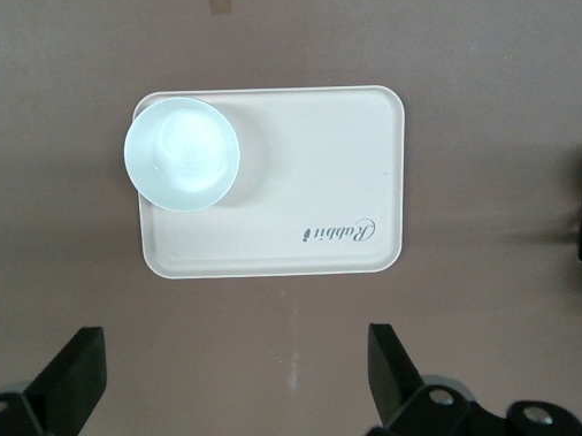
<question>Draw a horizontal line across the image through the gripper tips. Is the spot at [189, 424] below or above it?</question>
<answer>below</answer>
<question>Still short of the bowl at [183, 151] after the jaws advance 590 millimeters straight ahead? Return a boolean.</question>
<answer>false</answer>
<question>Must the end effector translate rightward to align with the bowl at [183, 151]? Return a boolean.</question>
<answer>false</answer>
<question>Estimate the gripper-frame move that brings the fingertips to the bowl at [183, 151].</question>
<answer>left by 83 millimeters, then up by 48 millimeters, then forward by 339 millimeters</answer>
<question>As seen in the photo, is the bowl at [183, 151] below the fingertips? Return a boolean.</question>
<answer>false</answer>
